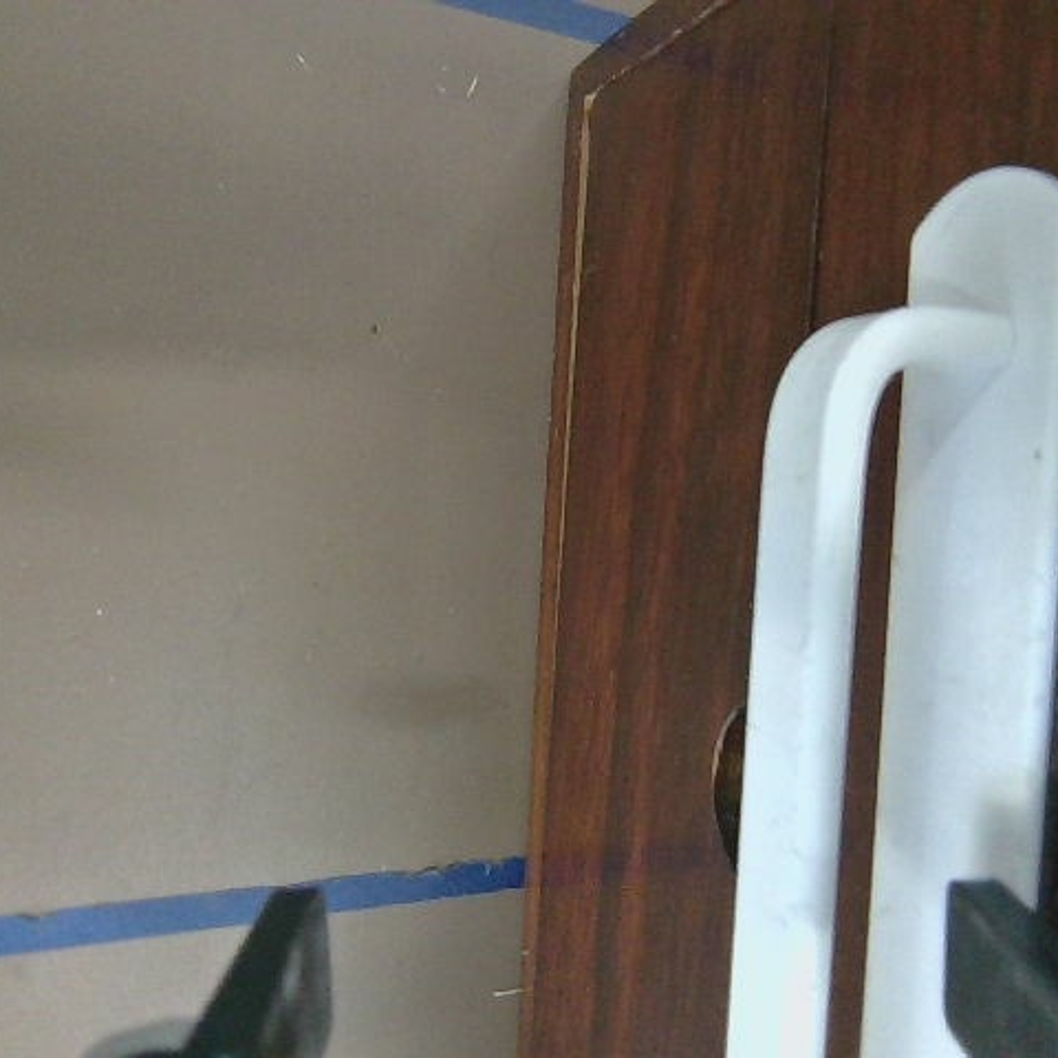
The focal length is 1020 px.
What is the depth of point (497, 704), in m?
0.294
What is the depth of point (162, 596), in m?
0.253
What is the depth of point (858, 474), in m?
0.128
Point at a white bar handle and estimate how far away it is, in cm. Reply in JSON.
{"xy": [984, 336], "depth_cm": 13.5}
